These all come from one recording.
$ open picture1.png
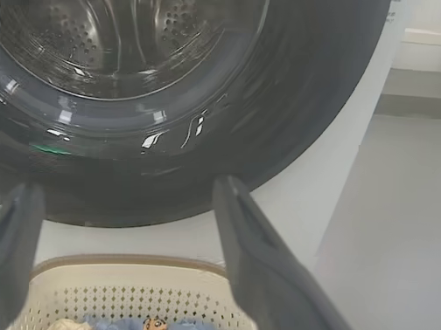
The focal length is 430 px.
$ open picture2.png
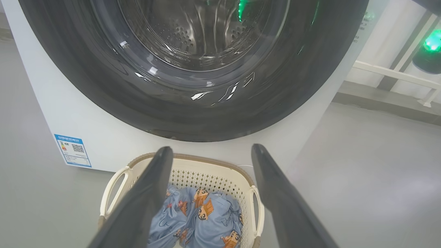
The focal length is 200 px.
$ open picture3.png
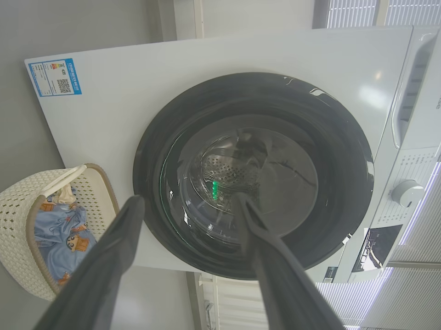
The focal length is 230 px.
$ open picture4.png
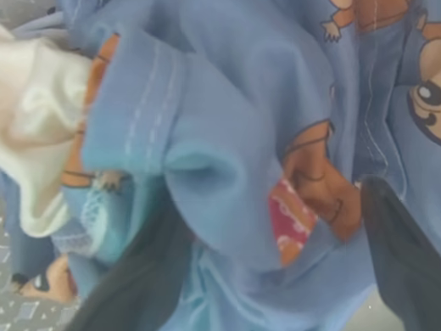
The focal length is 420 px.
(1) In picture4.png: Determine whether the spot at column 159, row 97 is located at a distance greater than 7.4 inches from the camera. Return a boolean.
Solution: false
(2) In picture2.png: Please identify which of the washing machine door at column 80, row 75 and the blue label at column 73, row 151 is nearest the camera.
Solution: The washing machine door is closer.
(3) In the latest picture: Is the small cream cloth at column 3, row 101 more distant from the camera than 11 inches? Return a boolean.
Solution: false
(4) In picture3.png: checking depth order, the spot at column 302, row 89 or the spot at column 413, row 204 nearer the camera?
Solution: Looks like the spot at column 302, row 89.
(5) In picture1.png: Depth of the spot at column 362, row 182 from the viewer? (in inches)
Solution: About 43.2 inches from the camera.
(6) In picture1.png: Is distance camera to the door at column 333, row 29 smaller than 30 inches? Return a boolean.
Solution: true
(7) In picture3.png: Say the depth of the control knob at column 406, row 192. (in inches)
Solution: About 19.0 inches from the camera.
